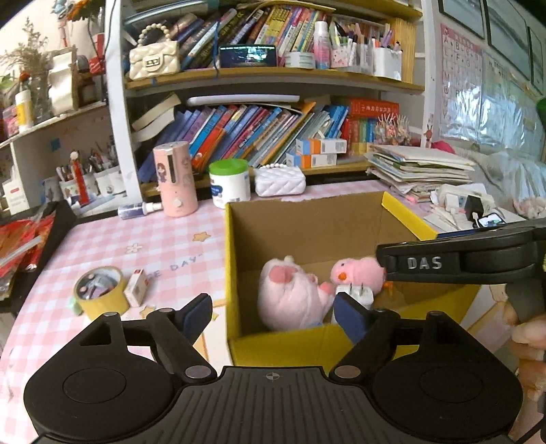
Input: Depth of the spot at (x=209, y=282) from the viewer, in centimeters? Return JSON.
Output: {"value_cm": 37.1}
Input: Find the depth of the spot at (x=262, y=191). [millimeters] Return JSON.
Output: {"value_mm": 611}
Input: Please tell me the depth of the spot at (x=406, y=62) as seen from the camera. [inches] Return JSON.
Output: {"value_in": 24.6}
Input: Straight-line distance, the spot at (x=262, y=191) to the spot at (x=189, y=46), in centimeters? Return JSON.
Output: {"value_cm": 43.3}
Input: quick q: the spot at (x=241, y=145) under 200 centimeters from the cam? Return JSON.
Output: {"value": true}
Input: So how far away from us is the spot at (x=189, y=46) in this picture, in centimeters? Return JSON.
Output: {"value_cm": 49.3}
